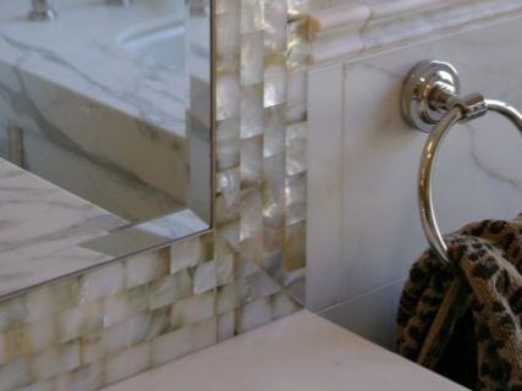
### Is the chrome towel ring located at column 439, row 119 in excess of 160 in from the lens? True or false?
False.

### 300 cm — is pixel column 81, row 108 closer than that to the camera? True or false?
True.

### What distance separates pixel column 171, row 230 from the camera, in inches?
68.7 in.

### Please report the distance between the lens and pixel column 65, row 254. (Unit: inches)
66.0 in.

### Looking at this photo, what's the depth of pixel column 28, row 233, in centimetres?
165.0 cm.

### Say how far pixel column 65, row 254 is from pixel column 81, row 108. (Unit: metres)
0.112 m.

